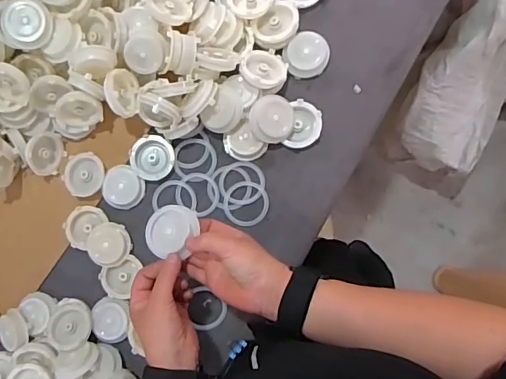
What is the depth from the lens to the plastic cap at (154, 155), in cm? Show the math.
Edges: (152, 134), (152, 181)
Real size across the view ≈ 6.3 cm
Size in the image = 181 − 134 = 47 px
Focal length ≈ 470 px
Distance from the camera = focal length × real size / size in the image = 470 × 6.3 / 47 = 63.0 cm
